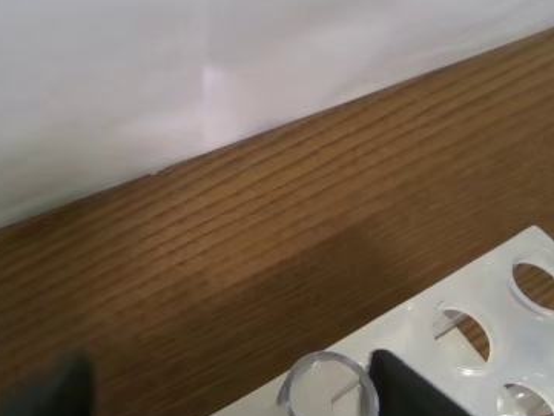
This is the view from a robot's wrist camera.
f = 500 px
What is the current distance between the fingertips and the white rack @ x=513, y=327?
Around 82 millimeters to the white rack @ x=513, y=327.

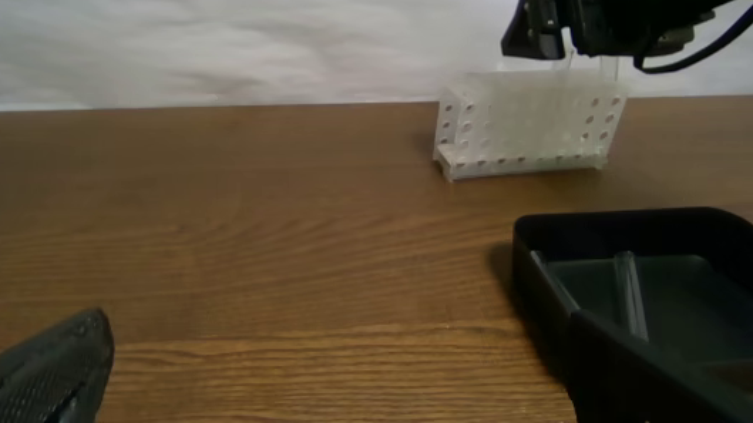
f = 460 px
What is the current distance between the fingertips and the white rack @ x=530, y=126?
Around 421 millimeters to the white rack @ x=530, y=126.

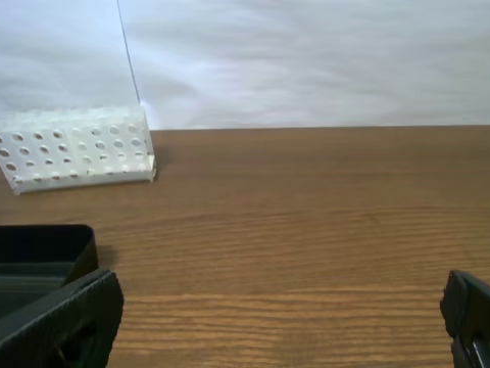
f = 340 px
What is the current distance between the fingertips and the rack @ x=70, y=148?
Around 434 millimeters to the rack @ x=70, y=148.

